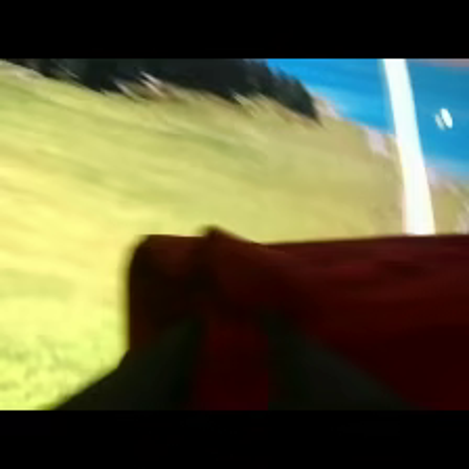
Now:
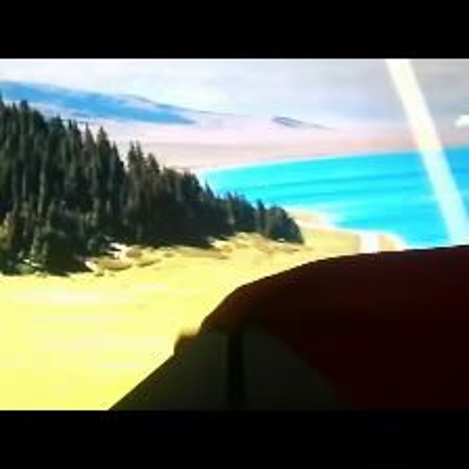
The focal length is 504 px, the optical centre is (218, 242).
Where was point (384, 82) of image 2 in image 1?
out of view
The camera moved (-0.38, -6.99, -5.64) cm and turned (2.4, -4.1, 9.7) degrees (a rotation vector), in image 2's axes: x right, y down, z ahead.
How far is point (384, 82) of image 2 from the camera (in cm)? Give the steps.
In image 1: out of view, so can't triangulate
Depth by eye ≈ 47.1 cm
